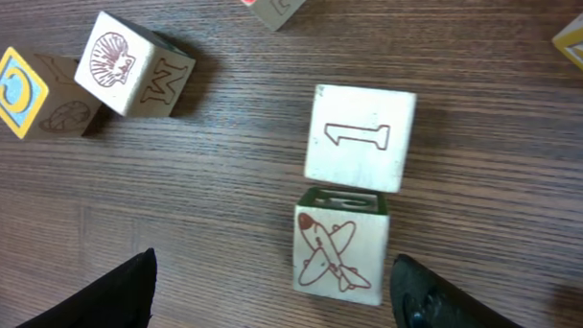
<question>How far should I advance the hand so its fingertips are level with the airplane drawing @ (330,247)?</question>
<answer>6 millimetres</answer>
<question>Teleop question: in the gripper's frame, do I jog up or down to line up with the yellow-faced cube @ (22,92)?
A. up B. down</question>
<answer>A</answer>
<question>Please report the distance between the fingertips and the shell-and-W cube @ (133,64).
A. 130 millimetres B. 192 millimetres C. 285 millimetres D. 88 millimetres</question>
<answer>D</answer>
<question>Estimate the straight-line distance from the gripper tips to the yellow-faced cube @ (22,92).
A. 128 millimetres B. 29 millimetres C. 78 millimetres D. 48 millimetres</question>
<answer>A</answer>
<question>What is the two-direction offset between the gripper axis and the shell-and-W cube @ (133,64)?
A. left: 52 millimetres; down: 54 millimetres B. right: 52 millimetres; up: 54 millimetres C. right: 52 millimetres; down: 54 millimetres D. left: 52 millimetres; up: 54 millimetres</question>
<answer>D</answer>
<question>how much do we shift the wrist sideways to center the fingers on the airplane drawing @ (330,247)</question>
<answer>Right: 18 millimetres</answer>
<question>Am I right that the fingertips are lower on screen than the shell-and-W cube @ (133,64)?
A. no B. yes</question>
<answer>B</answer>
